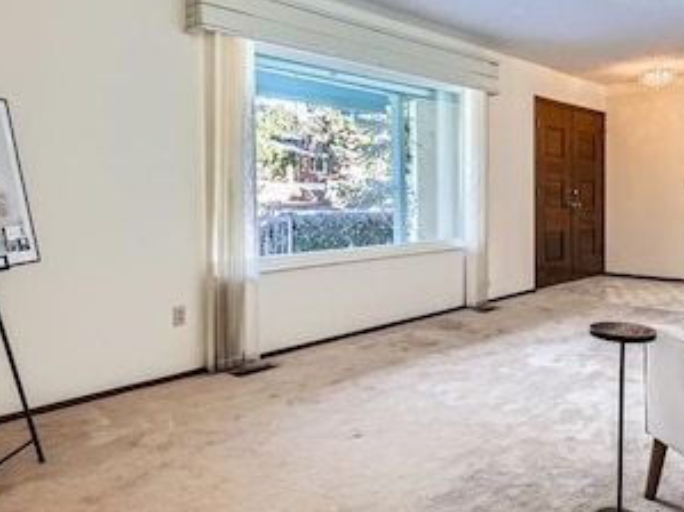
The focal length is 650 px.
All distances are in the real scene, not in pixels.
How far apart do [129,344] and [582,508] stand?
2.61 m

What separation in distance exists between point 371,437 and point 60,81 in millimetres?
2363

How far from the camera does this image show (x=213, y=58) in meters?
3.98

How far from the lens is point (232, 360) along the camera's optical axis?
420 cm

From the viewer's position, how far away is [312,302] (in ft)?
15.6

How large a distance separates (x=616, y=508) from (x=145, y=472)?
70.0 inches

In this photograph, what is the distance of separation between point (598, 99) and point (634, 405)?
5416mm

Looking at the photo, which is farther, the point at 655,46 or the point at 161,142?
the point at 655,46

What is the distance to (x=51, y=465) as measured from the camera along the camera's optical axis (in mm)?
2918

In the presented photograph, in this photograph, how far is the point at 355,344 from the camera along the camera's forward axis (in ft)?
15.6

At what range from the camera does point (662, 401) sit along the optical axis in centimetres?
212

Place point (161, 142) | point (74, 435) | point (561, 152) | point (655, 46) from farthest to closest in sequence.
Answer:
point (561, 152) → point (655, 46) → point (161, 142) → point (74, 435)

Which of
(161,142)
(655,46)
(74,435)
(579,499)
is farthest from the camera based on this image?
(655,46)

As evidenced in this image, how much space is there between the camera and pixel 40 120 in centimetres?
347

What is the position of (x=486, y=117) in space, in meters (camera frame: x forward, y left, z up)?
(5.92, -1.37, 1.31)

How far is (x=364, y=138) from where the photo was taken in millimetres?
5332

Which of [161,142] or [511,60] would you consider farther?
[511,60]

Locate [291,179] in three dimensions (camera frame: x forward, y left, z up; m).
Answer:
(4.81, 0.33, 0.57)

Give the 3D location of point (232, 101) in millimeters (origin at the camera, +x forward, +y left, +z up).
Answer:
(4029, 636, 947)

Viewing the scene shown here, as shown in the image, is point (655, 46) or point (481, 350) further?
point (655, 46)

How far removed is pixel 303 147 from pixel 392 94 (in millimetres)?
1102

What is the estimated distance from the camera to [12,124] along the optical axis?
3.34 metres

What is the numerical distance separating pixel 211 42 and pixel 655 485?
3.31m
